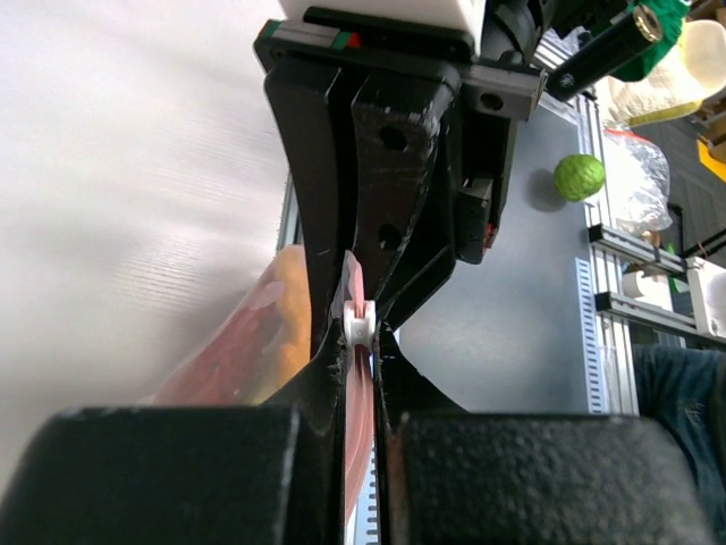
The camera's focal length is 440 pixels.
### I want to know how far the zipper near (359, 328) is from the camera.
131 mm

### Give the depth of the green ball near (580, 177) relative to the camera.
685 mm

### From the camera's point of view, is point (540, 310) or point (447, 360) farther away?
point (540, 310)

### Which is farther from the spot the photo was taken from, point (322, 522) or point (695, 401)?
point (695, 401)

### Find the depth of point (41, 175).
374 mm

